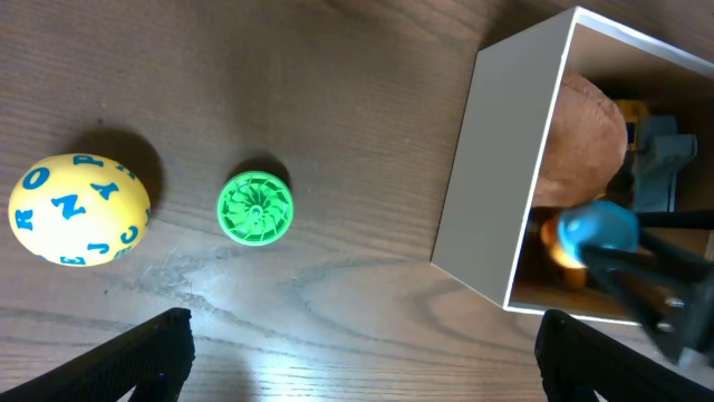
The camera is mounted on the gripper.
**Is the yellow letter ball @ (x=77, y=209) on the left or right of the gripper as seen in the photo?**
Left.

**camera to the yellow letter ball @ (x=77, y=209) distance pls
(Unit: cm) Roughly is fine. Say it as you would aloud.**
Nineteen centimetres.

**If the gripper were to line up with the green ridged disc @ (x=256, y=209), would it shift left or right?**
Left.

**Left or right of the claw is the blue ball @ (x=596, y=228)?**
Right.

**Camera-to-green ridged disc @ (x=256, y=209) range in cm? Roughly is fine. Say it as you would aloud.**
Twenty-five centimetres.

